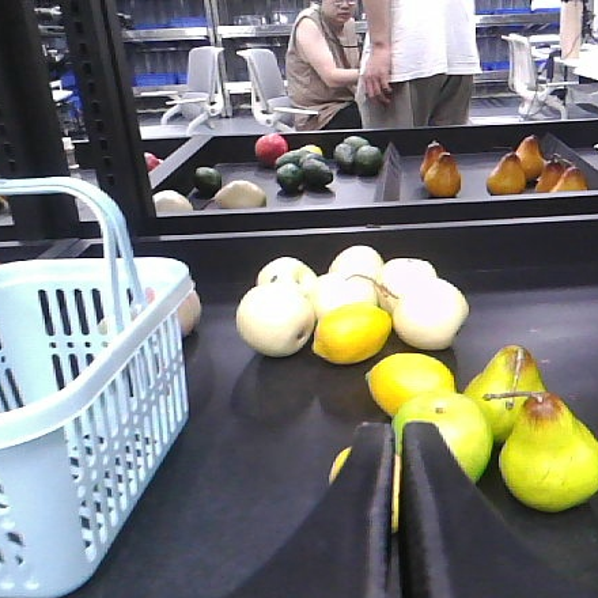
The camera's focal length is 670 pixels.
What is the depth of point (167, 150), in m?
1.71
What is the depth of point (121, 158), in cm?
94.7
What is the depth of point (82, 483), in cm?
43.5
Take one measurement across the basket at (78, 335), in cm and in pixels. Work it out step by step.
True size ≈ 27.5 cm
Edges: (78, 180), (78, 587)
Size in the image = 587 − 180 = 407 px
